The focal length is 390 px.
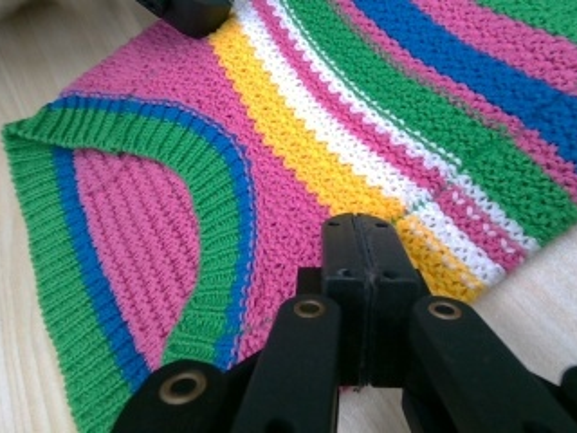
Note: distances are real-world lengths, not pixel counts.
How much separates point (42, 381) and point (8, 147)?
0.312 feet

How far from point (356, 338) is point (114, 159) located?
12.4 centimetres

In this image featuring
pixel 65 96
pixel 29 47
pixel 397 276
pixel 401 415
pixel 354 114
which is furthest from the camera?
pixel 29 47

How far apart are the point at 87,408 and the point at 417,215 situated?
104mm

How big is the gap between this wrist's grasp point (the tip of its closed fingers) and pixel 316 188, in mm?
18

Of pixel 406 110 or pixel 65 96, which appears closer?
pixel 406 110

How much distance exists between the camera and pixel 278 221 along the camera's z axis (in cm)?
11.8

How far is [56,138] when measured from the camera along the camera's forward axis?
6.42 inches

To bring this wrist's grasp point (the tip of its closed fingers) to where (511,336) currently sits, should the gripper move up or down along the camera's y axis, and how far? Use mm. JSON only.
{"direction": "down", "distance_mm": 24}

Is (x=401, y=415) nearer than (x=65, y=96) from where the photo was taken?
Yes

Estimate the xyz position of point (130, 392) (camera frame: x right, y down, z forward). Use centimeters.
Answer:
(-4.0, 4.5, 10.2)

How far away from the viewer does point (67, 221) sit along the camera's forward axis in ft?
0.50

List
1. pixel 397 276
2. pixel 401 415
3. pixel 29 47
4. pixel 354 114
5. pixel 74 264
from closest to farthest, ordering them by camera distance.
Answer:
pixel 397 276 < pixel 401 415 < pixel 354 114 < pixel 74 264 < pixel 29 47

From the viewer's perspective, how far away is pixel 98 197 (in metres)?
0.15

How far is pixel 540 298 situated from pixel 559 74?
61 millimetres

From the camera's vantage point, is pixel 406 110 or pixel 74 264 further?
pixel 74 264

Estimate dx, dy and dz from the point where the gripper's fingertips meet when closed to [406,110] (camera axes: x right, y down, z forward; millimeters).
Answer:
(19, -38, 4)

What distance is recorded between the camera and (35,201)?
0.523ft

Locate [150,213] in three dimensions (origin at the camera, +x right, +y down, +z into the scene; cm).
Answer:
(-4.8, -0.1, 14.2)

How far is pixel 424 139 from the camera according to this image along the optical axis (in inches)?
4.34

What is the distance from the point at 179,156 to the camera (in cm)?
14.3

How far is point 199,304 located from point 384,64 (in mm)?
95

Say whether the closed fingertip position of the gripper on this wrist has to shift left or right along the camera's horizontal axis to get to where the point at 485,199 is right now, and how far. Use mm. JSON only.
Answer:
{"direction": "right", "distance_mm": 35}

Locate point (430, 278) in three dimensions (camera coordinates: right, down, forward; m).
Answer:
(0.031, 0.014, 0.084)

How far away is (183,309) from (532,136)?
11.2 centimetres

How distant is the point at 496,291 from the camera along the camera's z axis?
97 millimetres

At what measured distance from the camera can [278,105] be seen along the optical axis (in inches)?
5.31
